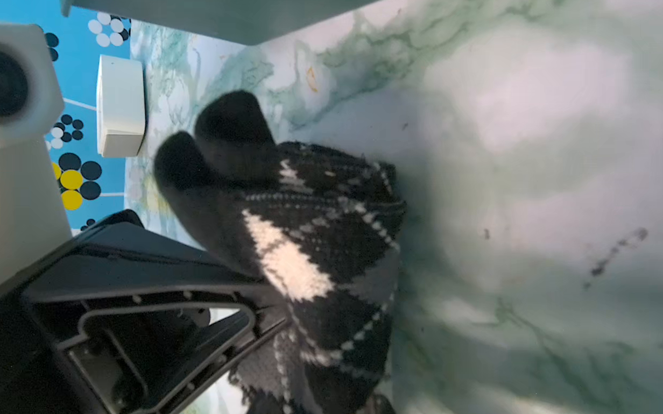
<question>I'd like the distance from the camera to point (63, 395). In inches, please. No need to be exact. Tell me briefly.</question>
<answer>Point (63, 395) sits about 5 in away.</answer>
<question>Does point (43, 197) lie farther from the camera than point (451, 406)? Yes or no?</question>
<answer>Yes.</answer>
<question>Which is nearest the camera out of point (557, 330) and point (70, 345)? Tell me briefly.</question>
<answer>Point (557, 330) is closest.</answer>
<question>Please give distance of point (63, 395) from point (43, 197). In inches, please. No need to be exact. Tell me briefly.</question>
<answer>I'd say 3 in.</answer>
<question>Please tell me the depth of point (191, 54) as seen from the camera. In inches, please. No need to be exact. Tell me briefly.</question>
<answer>I'd say 11 in.</answer>
<question>Measure point (623, 208) to point (70, 345), straight line. In inches, please. No need to be exact. Tell me briefly.</question>
<answer>Approximately 6 in.</answer>
